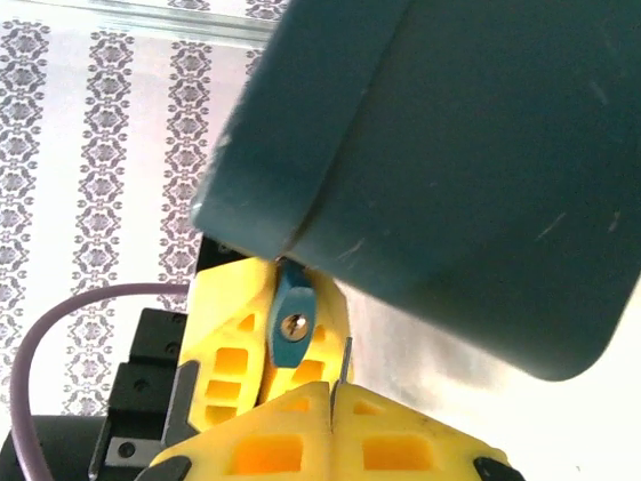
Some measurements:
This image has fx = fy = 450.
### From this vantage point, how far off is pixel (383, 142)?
6.6 cm

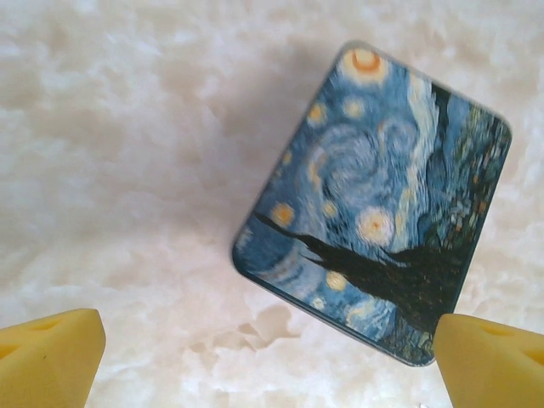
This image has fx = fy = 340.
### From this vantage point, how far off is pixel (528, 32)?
34.2 cm

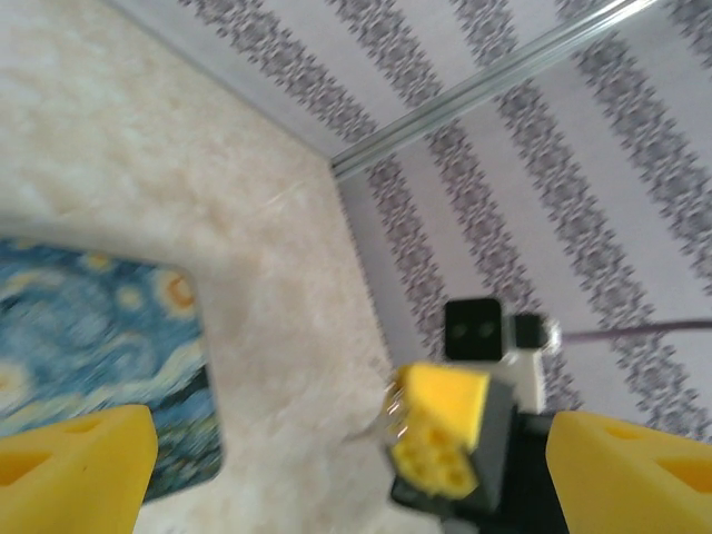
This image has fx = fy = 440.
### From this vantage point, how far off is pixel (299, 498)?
40.0 cm

